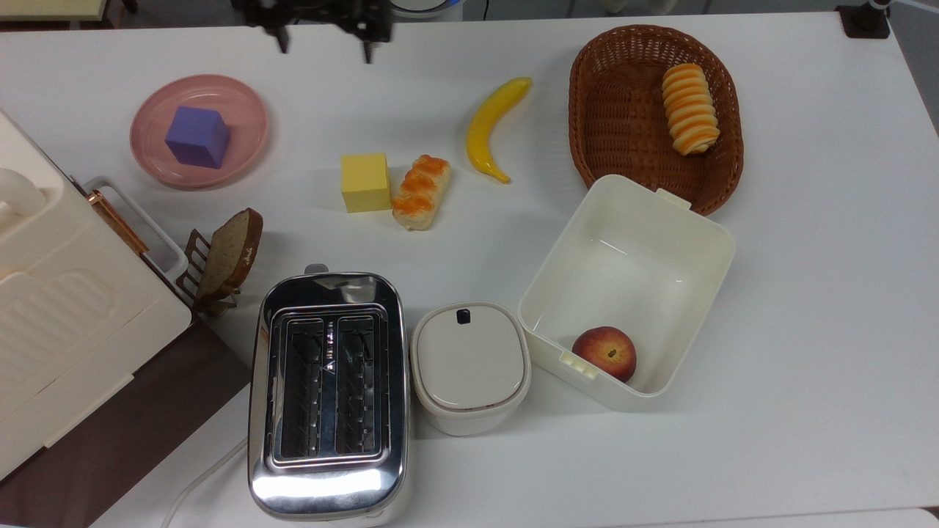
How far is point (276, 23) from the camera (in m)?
0.662
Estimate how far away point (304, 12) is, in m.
0.642
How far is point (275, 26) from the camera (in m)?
0.667
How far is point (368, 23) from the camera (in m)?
0.673
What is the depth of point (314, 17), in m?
0.647
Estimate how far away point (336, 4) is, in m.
0.625
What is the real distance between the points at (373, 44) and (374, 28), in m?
0.021
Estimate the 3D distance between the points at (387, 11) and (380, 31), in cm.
2.2
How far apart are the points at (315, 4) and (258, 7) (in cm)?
10.8
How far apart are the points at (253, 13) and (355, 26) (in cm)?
10.2
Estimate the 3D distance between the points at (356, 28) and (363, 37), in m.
0.015
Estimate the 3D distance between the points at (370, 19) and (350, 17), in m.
0.022
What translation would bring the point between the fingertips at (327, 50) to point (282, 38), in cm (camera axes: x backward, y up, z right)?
2.2, 0.5, -4.3
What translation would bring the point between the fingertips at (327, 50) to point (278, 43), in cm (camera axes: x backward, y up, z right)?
2.1, 0.0, -4.8
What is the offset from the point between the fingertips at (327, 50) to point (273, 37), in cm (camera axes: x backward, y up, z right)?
2.4, 0.6, -5.2
